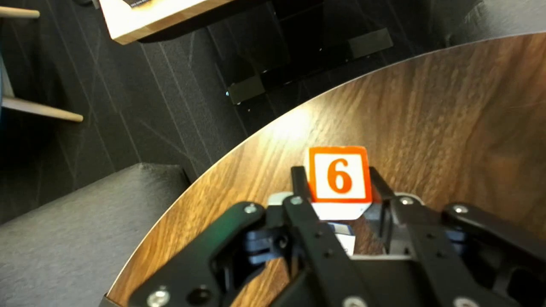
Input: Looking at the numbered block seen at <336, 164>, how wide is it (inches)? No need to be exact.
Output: Approx. 1 in
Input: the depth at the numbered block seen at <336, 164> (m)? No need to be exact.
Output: Approx. 0.15 m
